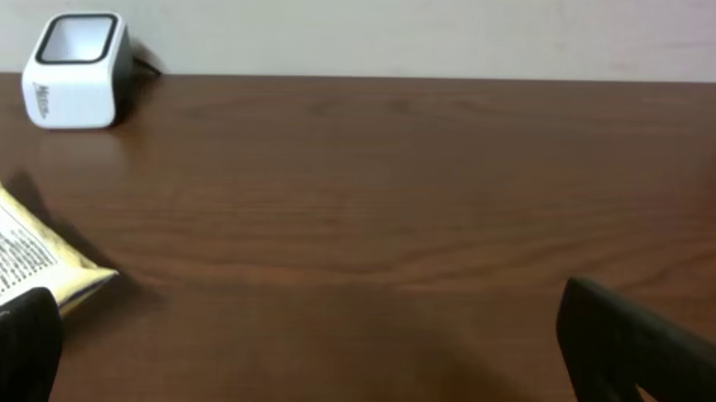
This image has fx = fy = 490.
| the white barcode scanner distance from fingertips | 44.1 cm |
